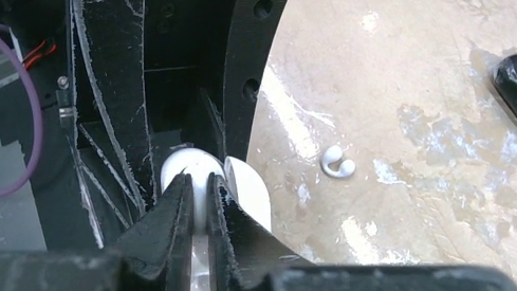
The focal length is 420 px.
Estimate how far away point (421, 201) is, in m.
0.329
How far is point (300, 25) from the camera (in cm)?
40.1
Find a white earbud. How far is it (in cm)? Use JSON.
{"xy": [333, 153], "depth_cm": 34.9}
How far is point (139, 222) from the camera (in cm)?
9.7
